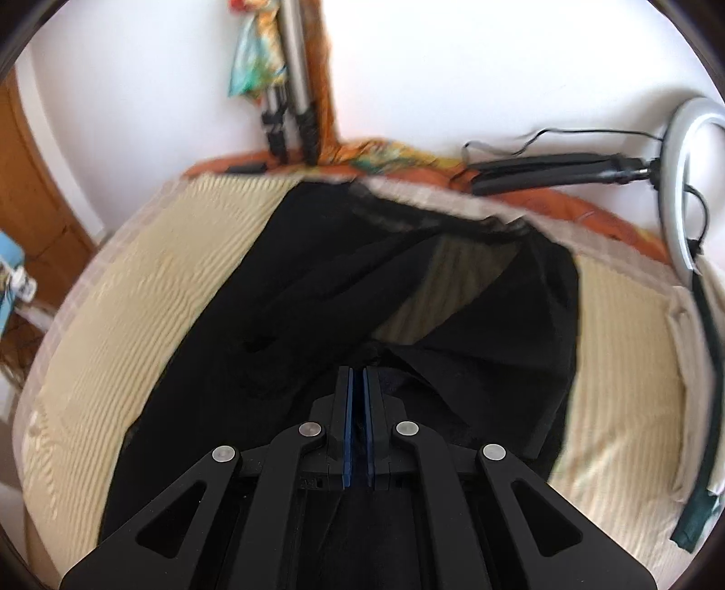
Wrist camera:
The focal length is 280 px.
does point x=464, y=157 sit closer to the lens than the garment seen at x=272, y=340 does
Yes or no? no
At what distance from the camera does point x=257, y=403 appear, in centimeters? 13.4 cm
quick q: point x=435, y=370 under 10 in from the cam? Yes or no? yes
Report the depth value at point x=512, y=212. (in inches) 8.7 in
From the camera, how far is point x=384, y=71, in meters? 0.226 m
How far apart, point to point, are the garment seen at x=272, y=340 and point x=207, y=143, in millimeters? 422 mm
